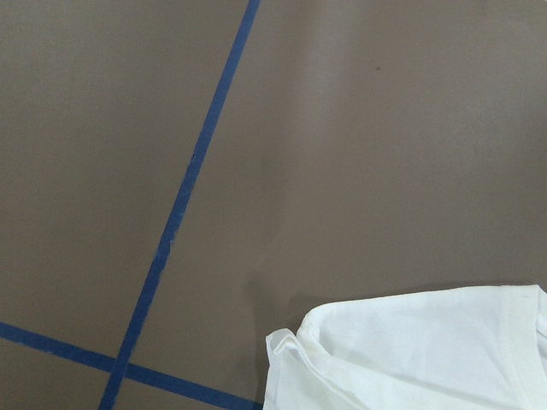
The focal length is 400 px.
In this image, the depth of the point at column 85, row 140 is roughly thirty-one centimetres.
The point at column 371, row 291 sits twenty-nine centimetres from the camera.
The point at column 374, row 168 and the point at column 205, row 207 are fourteen centimetres apart.
The actual distance between the point at column 416, row 99 and the point at column 251, row 260 is close to nineteen centimetres.
